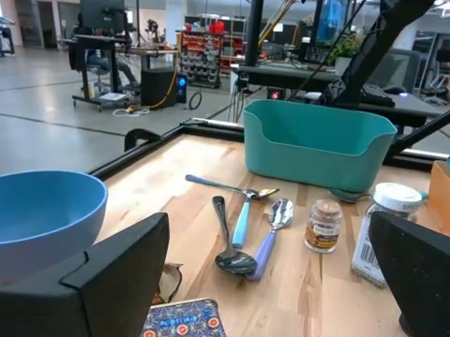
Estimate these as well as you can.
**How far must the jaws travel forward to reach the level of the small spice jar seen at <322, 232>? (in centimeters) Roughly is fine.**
About 22 cm

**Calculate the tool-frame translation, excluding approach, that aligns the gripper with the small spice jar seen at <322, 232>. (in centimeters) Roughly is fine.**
8 cm to the right and 14 cm down

